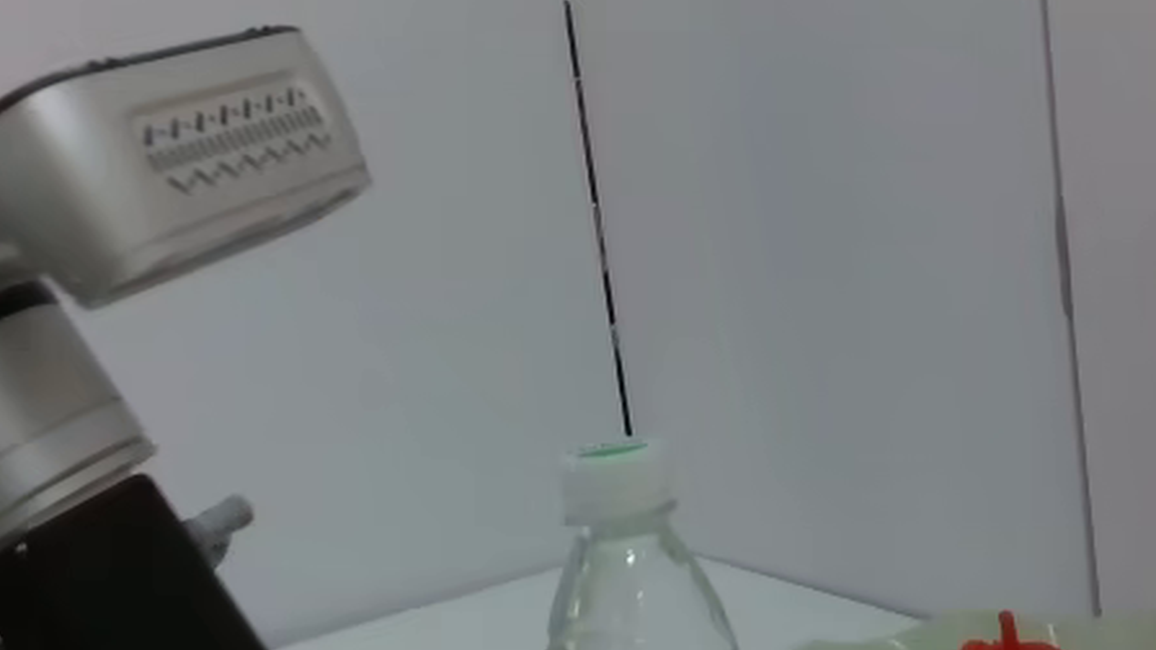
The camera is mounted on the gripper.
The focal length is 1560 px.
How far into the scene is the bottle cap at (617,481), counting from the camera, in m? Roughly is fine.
Approximately 0.43 m.
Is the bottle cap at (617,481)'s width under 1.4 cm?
No.
